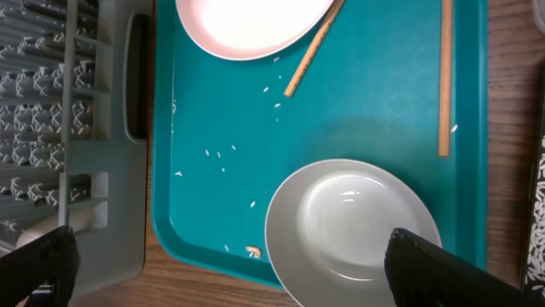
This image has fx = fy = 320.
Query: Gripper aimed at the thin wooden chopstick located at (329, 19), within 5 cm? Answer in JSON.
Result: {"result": false}
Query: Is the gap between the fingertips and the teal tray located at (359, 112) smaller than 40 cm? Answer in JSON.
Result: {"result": true}
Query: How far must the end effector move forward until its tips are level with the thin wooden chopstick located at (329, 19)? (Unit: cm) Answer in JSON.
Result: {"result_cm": 22.1}
